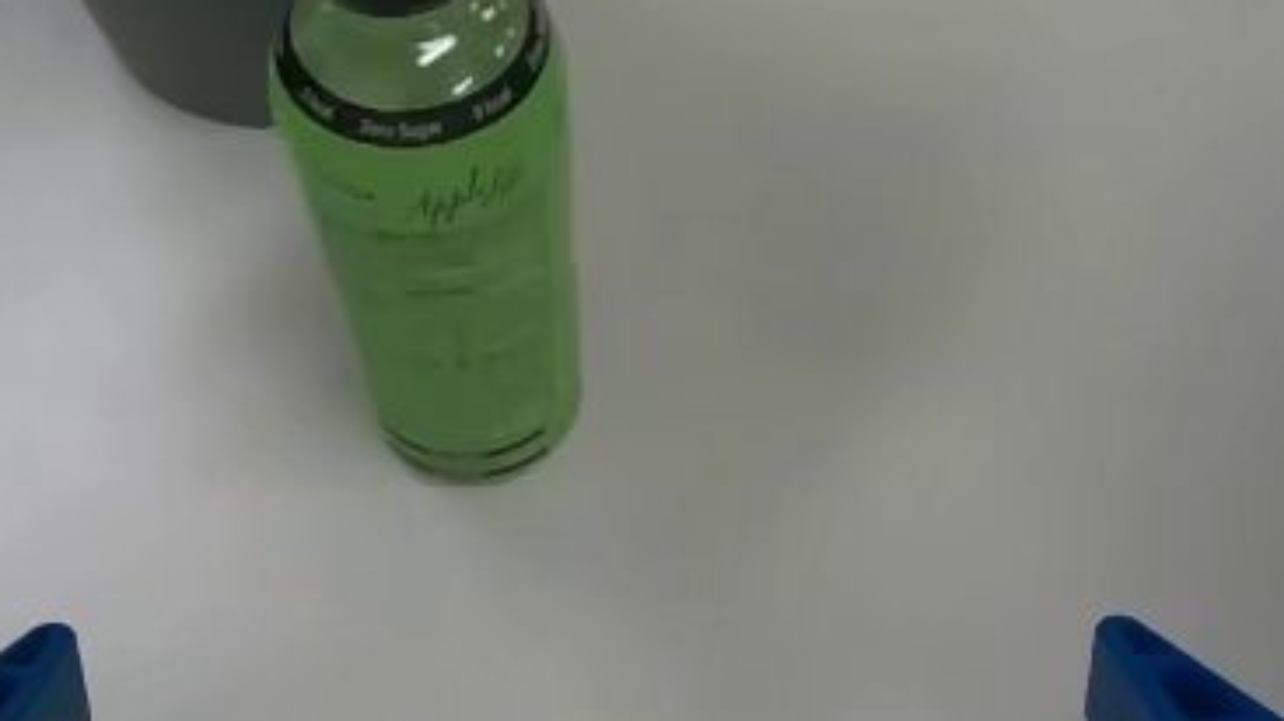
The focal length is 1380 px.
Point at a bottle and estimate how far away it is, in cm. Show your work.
Position in the image: (425, 110)
Endpoints: (305, 192), (564, 105)
Apparent size = sqrt((564 - 305)**2 + (192 - 105)**2) = 273 px
Actual size ~ 5.7 cm
Distance from the camera = focal length * actual size / apparent size = 1380 * 5.7 / 273 = 28.8 cm
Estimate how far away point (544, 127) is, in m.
0.284
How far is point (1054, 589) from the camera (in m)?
0.383
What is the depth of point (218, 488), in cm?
40.2
